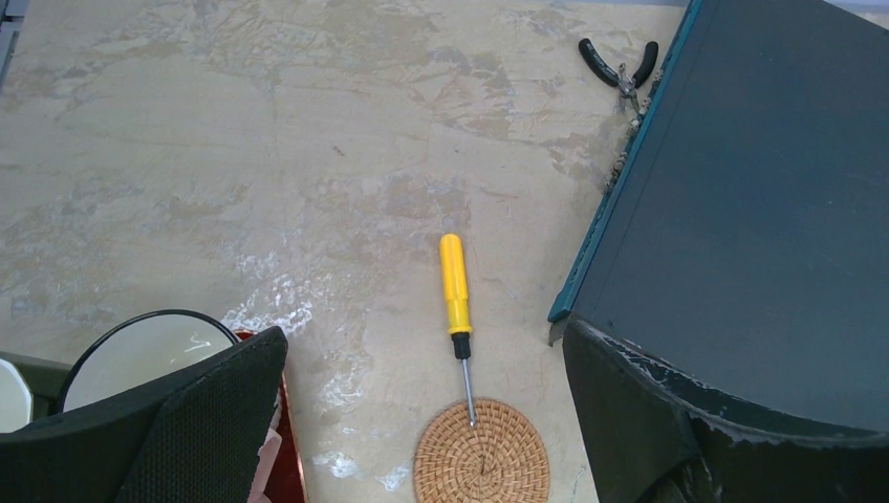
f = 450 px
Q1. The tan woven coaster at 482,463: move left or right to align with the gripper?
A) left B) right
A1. A) left

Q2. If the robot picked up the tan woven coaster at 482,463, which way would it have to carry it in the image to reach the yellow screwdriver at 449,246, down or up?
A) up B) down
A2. A) up

